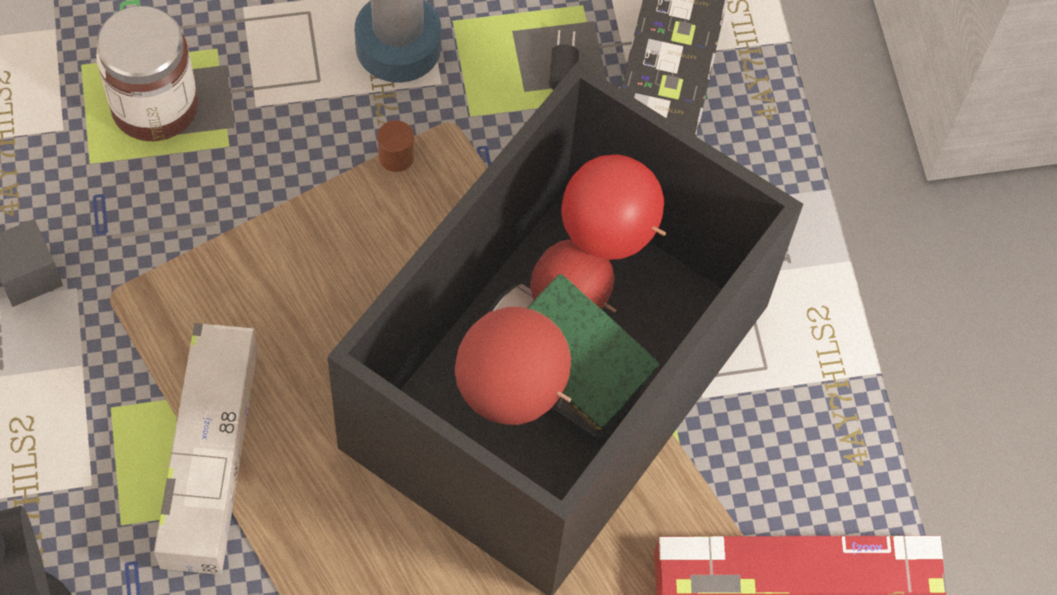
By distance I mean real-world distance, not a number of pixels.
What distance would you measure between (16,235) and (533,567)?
0.480 meters

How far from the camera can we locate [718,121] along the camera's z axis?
1650 millimetres

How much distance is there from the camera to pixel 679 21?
161.1 cm

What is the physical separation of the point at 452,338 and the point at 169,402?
0.224 m

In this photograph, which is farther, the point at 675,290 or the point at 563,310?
the point at 675,290

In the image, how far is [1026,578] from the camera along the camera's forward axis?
2.320m

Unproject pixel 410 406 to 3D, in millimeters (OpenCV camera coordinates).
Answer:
(-80, 74, 1336)

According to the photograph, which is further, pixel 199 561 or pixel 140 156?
pixel 140 156

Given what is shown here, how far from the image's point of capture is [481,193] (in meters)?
1.411

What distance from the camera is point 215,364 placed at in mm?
1485

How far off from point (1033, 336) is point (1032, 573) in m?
0.312

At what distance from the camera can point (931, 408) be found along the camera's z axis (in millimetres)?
2411

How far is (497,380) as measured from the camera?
1.327 meters

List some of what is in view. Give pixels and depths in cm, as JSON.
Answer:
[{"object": "jar", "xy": [147, 73], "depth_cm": 152.8}, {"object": "box", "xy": [206, 449], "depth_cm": 145.4}]

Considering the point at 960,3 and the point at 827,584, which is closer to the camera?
the point at 827,584

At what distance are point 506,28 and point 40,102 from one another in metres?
0.395

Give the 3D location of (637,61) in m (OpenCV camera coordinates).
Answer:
(0.089, -0.191, 1.592)

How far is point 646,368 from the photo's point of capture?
4.627 ft
